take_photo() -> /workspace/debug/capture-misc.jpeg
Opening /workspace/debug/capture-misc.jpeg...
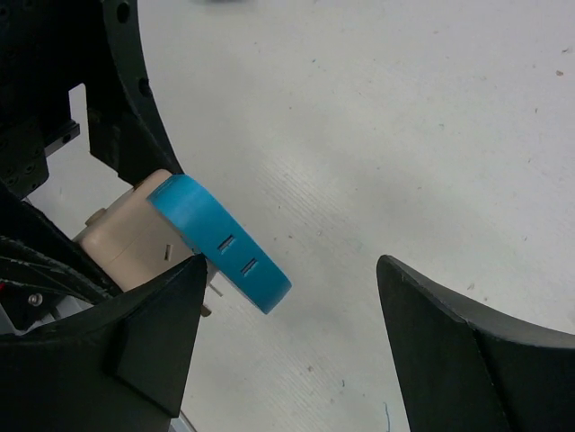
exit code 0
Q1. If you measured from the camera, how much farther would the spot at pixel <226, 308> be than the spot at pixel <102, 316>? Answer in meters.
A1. Around 0.261 m

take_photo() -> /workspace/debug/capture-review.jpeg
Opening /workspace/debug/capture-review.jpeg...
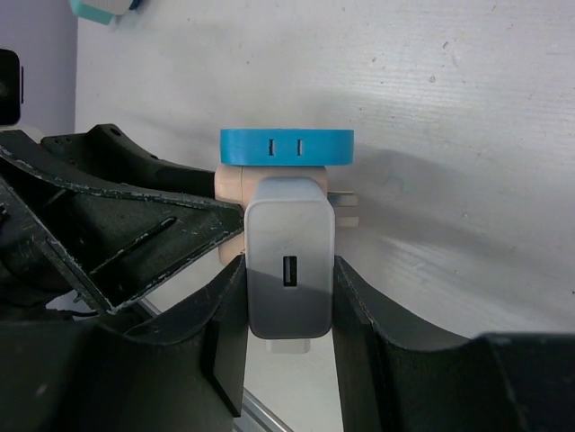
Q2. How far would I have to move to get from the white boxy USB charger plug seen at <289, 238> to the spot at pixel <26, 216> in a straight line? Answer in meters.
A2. Around 0.127 m

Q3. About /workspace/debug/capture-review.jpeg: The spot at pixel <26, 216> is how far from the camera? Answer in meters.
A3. Around 0.160 m

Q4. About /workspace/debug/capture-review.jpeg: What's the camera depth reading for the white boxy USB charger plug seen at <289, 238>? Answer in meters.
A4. Around 0.124 m

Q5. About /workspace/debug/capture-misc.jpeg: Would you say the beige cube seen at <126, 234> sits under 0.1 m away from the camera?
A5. No

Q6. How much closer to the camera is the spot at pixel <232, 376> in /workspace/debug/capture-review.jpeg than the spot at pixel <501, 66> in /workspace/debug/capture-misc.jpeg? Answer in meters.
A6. 0.262 m

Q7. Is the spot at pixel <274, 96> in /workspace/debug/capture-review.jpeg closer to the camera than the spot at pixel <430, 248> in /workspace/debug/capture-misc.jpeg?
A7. Yes

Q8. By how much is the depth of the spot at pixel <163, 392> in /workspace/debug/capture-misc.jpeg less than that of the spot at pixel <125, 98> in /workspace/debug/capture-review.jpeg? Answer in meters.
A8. 0.334 m

